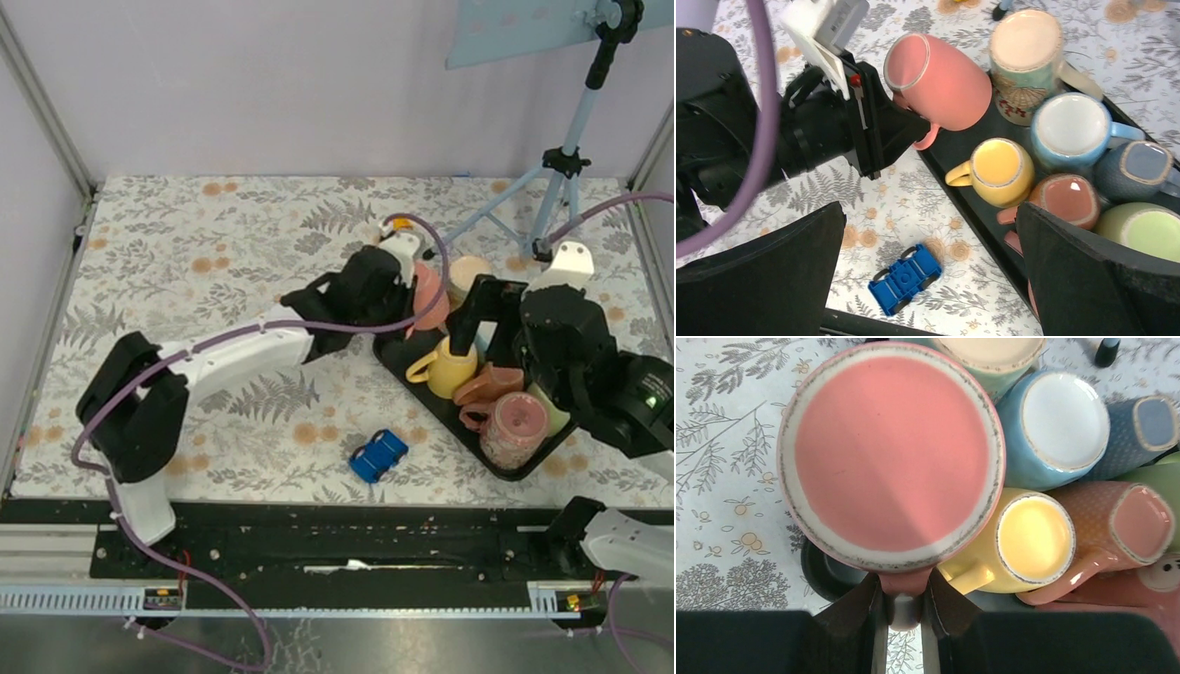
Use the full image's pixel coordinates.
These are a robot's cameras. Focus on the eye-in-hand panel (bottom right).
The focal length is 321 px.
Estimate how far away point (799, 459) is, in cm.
7.8
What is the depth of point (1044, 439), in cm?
21.5
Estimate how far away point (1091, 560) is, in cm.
21.9
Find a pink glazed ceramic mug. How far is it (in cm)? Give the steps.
Position in the image: (892, 457)
Opposite edges: (776, 457), (1004, 457)
Apparent size = 1004 - 776 = 228 px
Real size ≈ 5.8 cm
Depth = focal length × real size / apparent size = 321 × 5.8 / 228 = 8.2 cm
